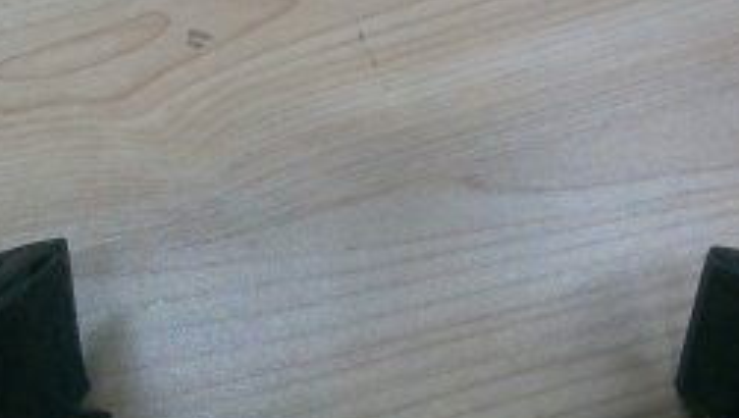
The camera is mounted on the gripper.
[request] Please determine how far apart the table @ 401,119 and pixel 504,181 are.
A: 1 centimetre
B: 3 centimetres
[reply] B: 3 centimetres
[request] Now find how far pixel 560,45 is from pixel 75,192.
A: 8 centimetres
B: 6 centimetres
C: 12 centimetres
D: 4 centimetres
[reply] C: 12 centimetres
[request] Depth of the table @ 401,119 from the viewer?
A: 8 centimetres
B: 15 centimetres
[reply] B: 15 centimetres
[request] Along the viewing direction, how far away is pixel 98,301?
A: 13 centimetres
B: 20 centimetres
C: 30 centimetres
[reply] A: 13 centimetres
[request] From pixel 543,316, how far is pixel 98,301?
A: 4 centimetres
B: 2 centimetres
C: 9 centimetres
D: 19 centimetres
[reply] C: 9 centimetres
